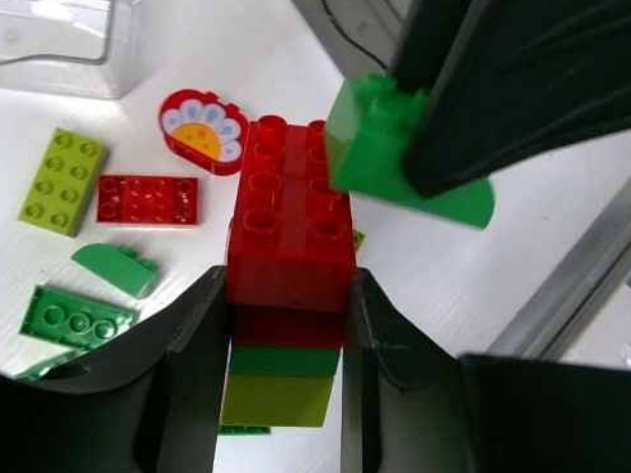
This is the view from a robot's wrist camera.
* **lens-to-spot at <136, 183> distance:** 31.8 cm
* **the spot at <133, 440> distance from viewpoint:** 6.7 cm
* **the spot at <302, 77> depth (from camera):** 36.8 cm
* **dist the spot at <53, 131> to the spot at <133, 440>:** 31.8 cm
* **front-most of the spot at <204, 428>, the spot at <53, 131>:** the spot at <204, 428>
